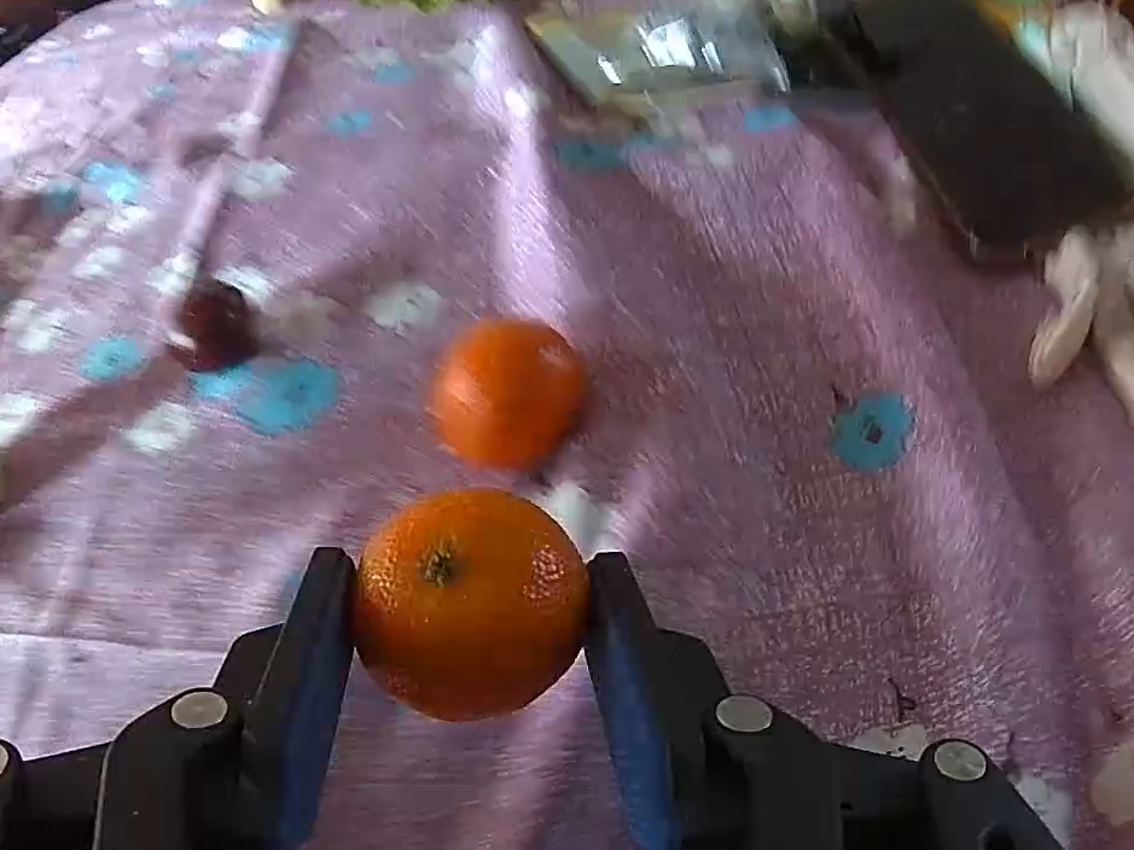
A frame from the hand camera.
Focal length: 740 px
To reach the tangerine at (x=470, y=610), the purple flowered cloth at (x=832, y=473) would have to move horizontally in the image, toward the left.
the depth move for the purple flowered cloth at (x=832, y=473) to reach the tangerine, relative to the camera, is closer
